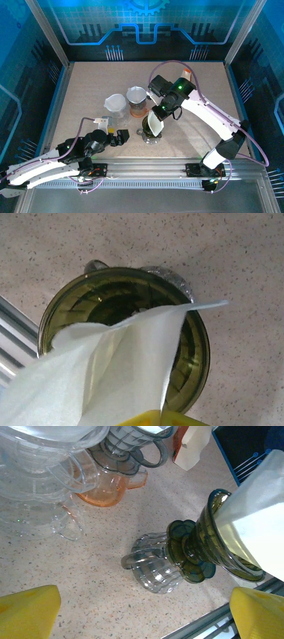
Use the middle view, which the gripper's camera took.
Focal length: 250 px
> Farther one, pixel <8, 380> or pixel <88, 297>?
pixel <8, 380>
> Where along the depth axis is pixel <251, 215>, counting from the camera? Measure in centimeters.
27
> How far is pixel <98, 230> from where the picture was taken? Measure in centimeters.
31
